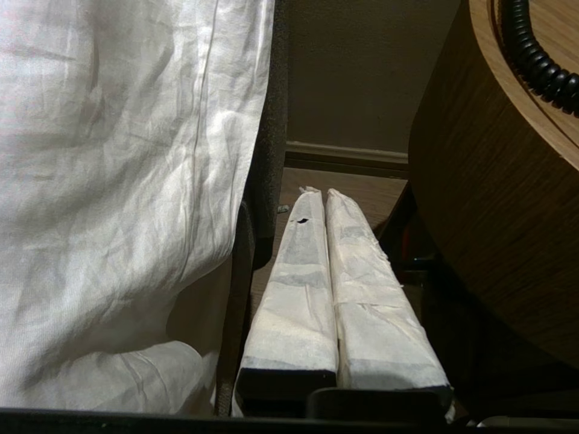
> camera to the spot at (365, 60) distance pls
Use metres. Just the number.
0.647
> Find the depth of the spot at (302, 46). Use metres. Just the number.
0.633
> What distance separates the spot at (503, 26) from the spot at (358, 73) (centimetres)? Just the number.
44.0
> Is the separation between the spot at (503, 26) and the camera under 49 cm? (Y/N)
Y
